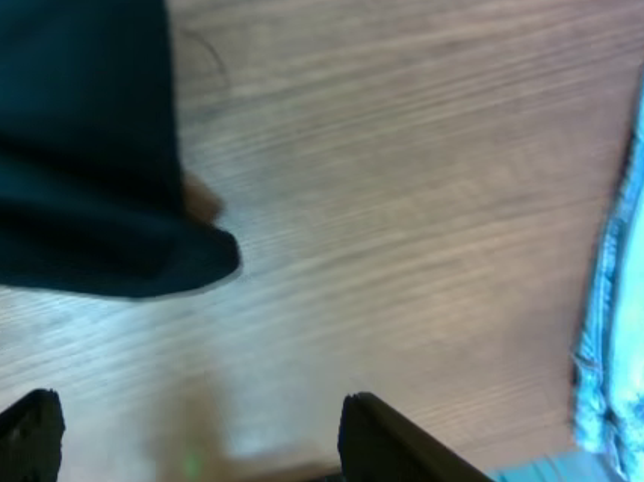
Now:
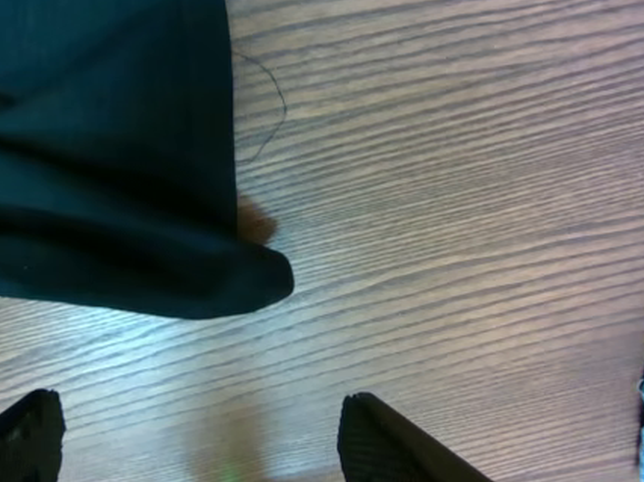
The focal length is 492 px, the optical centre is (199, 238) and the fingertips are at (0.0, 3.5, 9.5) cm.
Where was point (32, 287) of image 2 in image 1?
out of view
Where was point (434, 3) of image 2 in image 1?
out of view
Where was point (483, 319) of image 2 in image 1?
[429, 294]
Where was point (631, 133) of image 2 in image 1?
[561, 111]
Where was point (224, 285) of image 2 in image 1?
[172, 266]
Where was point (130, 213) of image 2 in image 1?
[73, 195]
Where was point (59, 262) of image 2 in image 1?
out of view
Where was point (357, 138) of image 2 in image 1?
[302, 116]
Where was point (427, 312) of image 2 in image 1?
[375, 288]
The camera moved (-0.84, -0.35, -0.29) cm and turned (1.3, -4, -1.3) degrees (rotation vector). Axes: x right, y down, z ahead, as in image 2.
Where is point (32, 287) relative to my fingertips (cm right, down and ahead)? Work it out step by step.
Same point in image 1: out of view, so can't triangulate
Depth ≈ 23.9 cm
Right of the camera = (x - centre x) · depth / focal length = (32 - 199) · 23.9 / 492 = -8.1 cm
Down from the camera = (y - centre y) · depth / focal length = (287 - 238) · 23.9 / 492 = 2.4 cm
Offset = (right, down, depth) - fingertips = (-8.1, 2.4, 23.9) - (0.0, 3.5, 9.5) = (-8.1, -1.1, 14.4) cm
Would the fingertips close on that exact spot? no
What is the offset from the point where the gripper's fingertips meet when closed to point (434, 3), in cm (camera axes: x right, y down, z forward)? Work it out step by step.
Same point in image 1: out of view, so can't triangulate
Depth ≈ 19.9 cm
Right of the camera = (x - centre x) · depth / focal length = (434 - 199) · 19.9 / 492 = 9.5 cm
Down from the camera = (y - centre y) · depth / focal length = (3 - 238) · 19.9 / 492 = -9.5 cm
Offset = (right, down, depth) - fingertips = (9.5, -9.5, 19.9) - (0.0, 3.5, 9.5) = (9.5, -13.0, 10.4) cm
Would the fingertips close on that exact spot? no
